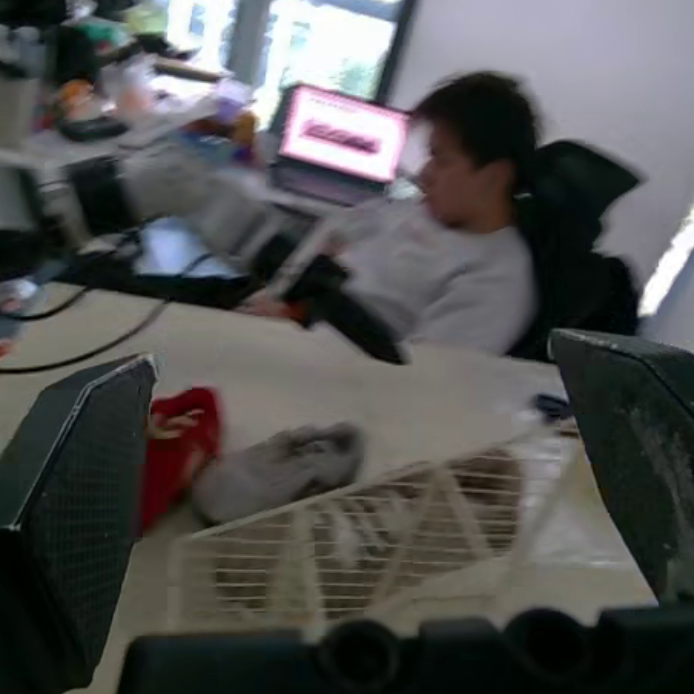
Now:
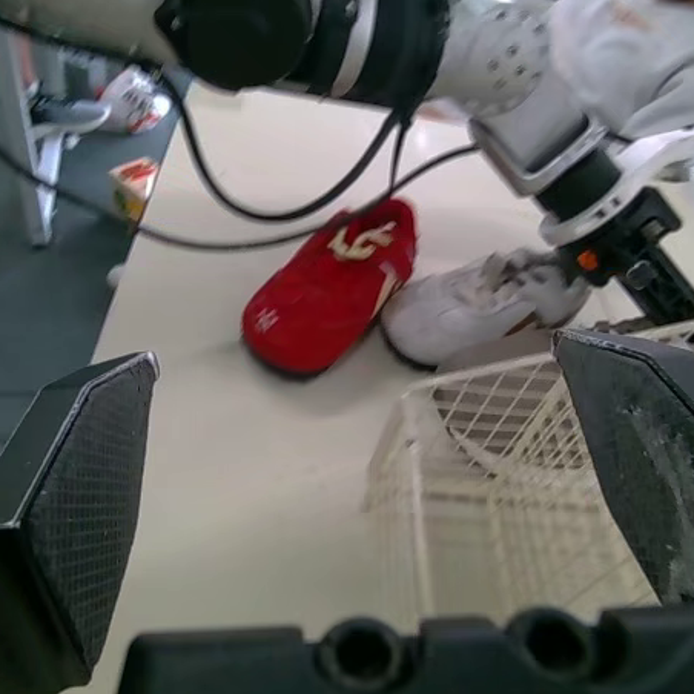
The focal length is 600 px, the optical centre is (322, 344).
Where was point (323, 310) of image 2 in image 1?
hidden
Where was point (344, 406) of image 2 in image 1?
[155, 569]
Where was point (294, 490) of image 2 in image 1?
hidden
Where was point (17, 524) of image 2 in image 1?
on the gripper
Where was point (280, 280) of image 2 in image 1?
hidden
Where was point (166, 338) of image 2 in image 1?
out of view
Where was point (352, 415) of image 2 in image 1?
[161, 577]
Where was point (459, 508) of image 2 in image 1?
hidden
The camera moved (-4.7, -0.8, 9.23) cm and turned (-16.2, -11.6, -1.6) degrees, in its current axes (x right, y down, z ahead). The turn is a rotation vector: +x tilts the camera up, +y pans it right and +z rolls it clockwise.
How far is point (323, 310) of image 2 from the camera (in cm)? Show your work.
Same point in image 1: hidden, so can't triangulate
Depth by eye: about 36.9 cm
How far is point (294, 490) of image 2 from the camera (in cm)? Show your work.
Same point in image 1: hidden, so can't triangulate
Depth by eye: about 34.6 cm
